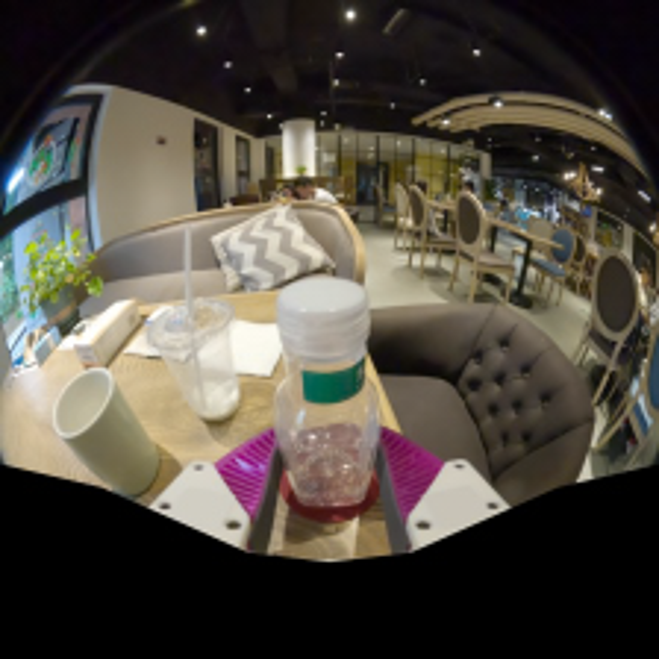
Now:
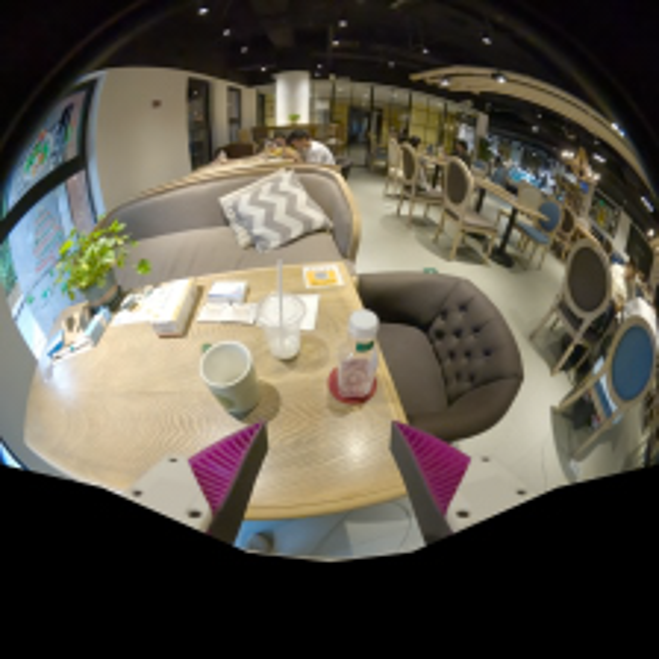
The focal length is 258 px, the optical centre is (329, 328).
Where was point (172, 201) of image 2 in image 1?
[163, 239]
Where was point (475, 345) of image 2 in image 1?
[526, 390]
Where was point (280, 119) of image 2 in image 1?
[288, 171]
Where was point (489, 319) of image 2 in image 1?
[542, 350]
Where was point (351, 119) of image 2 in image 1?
[359, 175]
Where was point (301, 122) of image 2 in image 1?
[308, 174]
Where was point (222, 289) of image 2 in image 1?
[162, 315]
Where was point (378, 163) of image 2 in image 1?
[386, 218]
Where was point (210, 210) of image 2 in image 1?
[201, 251]
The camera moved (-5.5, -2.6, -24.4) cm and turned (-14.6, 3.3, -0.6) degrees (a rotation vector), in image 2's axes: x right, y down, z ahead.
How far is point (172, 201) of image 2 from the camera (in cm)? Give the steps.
Same point in image 1: (163, 239)
Lens distortion: too large to triangulate
Estimated depth ≈ 122.0 cm
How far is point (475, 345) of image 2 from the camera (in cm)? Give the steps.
Same point in image 1: (526, 390)
Lens distortion: too large to triangulate
Estimated depth ≈ 69.7 cm
